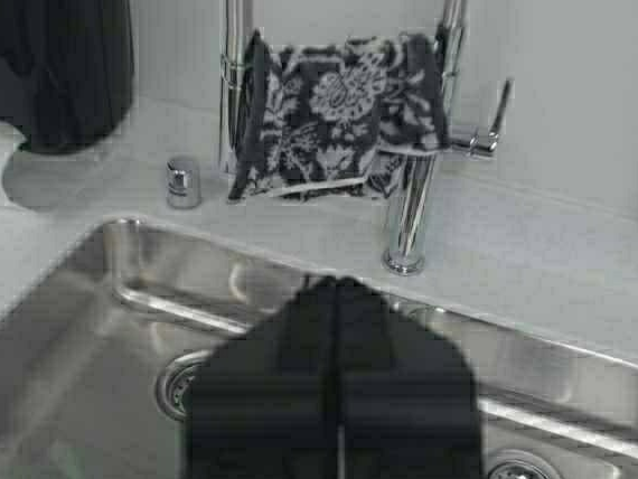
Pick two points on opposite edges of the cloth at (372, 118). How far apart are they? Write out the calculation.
Physical size ≈ 17.3 cm
Edge pixels: (248, 117), (445, 119)
Size in the image = √((445 − 248)² + (119 − 117)²) = 197 px
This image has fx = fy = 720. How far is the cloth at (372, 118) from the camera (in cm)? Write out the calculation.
Distance from the camera = focal length × physical size / size in the image = 720 × 17.3 / 197 = 63.2 cm
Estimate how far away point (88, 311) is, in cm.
82.6
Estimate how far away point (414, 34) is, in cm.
62.6
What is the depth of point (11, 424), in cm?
72.4
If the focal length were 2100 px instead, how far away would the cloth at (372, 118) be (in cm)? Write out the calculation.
Distance from the camera = focal length × physical size / size in the image = 2100 × 17.3 / 197 = 184.4 cm
